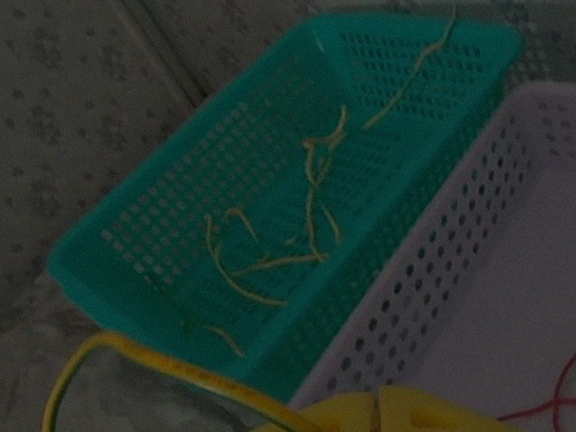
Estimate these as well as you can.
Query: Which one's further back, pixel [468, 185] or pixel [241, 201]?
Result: Pixel [241, 201].
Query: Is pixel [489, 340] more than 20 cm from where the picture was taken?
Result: Yes
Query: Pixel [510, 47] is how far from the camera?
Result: It's about 49 cm away.
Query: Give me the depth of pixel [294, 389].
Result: The depth is 44 cm.
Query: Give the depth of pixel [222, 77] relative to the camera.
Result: About 90 cm.
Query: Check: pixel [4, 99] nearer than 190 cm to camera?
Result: Yes
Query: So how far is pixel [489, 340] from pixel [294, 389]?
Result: Estimated: 13 cm.
